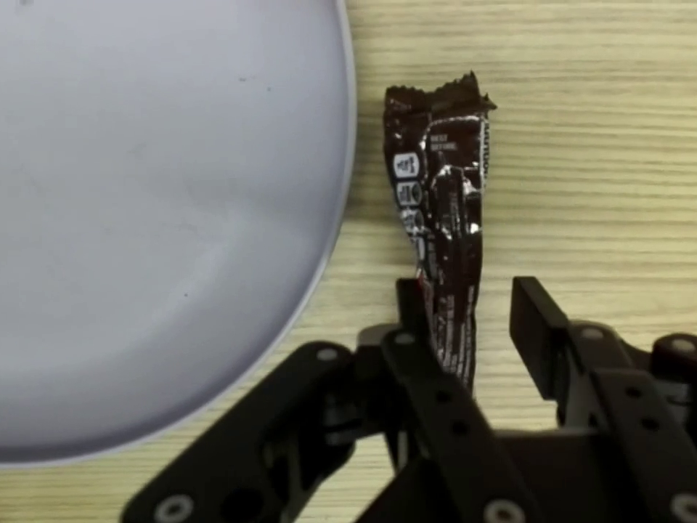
Going straight from the dark brown candy wrapper seen at 451,196 to the round grey plate seen at 120,218 covers 11 cm.
Of the dark brown candy wrapper seen at 451,196 and the round grey plate seen at 120,218, the shallower in depth is the dark brown candy wrapper.
The Euclidean distance from point 411,333 to point 201,448 measures 6 cm.
The distance between the lens and point 597,73 is 17 cm.
The camera is separated from point 132,311 by 20 cm.
The camera sees point 201,448 at a depth of 9 cm.
The distance from the camera to point 411,333 comes out to 13 cm.
A straight line from point 532,41 to point 132,311 would be 17 cm long.
